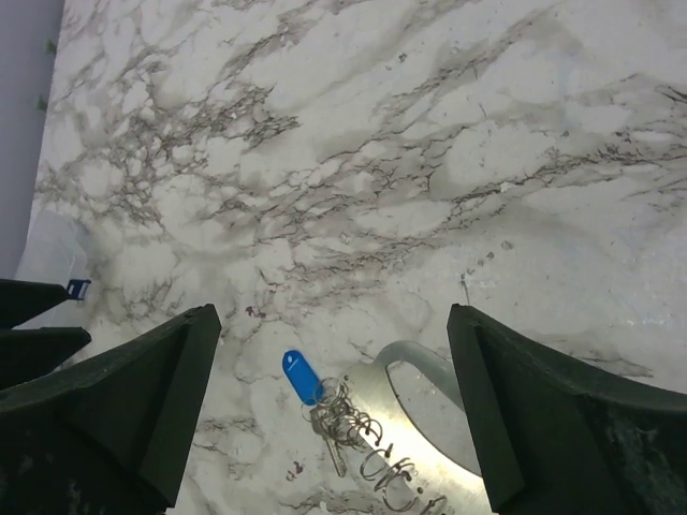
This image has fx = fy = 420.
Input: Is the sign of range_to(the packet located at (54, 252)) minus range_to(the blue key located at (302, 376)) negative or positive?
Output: Positive.
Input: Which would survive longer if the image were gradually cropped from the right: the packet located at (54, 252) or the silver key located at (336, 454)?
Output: The packet.
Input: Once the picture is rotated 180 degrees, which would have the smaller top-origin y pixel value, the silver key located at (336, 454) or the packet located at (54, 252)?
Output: The silver key.
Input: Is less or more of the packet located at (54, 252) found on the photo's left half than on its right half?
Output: More.
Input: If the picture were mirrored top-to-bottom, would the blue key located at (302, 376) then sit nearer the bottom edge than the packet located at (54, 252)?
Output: No.
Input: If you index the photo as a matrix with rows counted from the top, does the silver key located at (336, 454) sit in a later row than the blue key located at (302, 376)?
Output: Yes.
